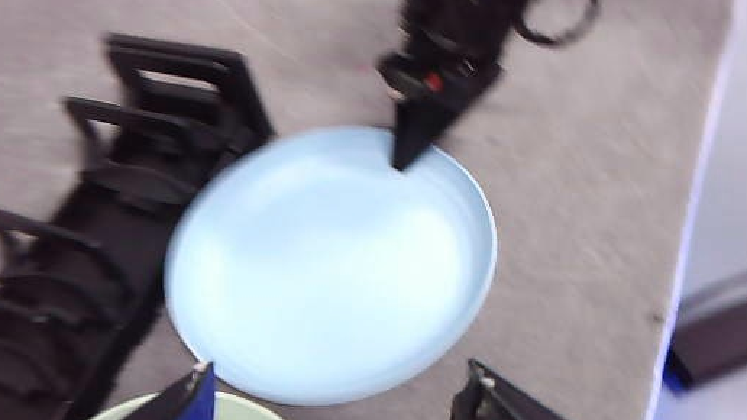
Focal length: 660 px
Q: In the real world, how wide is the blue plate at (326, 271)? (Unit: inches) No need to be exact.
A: About 8 in
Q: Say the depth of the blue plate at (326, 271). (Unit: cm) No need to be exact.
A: About 42 cm
